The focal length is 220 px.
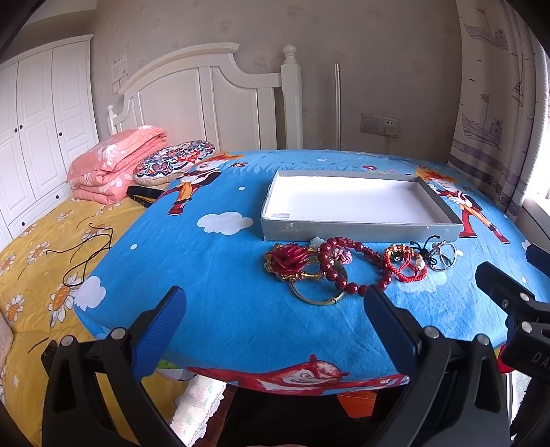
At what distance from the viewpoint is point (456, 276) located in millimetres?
189

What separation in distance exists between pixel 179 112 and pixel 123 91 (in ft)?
2.077

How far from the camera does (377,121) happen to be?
784 mm

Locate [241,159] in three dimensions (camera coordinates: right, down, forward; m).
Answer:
(-0.089, -0.172, 0.555)

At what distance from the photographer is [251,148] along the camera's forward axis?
3.324ft

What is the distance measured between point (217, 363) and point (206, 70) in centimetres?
116.9

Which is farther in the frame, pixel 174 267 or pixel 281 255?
pixel 174 267

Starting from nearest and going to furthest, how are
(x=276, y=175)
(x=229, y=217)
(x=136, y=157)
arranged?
(x=229, y=217) → (x=276, y=175) → (x=136, y=157)

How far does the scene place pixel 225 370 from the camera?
0.144 m

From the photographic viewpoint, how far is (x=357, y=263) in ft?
0.755

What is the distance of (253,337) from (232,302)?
46 millimetres

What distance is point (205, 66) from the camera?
32.81 inches

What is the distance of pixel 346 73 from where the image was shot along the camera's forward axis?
2.354 ft

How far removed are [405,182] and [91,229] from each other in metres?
1.043

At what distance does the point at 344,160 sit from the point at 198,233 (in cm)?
41.5

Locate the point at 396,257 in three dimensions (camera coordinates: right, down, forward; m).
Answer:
(0.142, 0.039, 0.221)

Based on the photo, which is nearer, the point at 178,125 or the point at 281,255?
the point at 281,255

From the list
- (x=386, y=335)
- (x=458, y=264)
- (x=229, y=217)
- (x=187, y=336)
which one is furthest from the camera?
(x=229, y=217)

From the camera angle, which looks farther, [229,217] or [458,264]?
[229,217]

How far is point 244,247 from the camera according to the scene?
0.268 metres

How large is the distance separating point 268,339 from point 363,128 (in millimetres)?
926

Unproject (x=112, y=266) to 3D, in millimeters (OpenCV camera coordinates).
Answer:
(-235, 61, 243)

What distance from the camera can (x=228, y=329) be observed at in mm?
173
